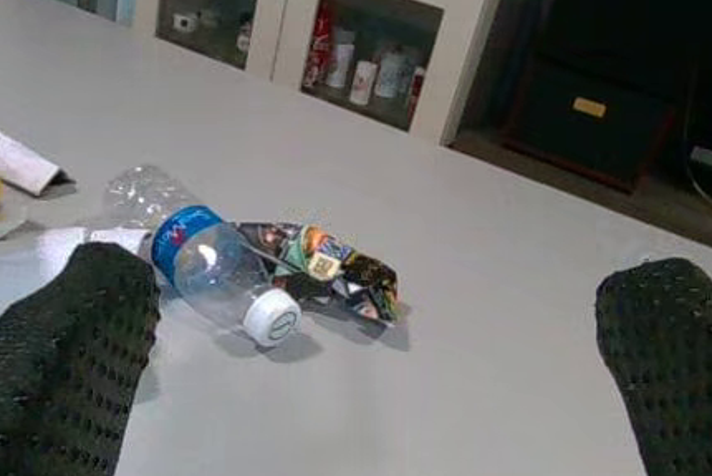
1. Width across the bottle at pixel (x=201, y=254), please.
4.4 cm.
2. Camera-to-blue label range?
37.5 cm.
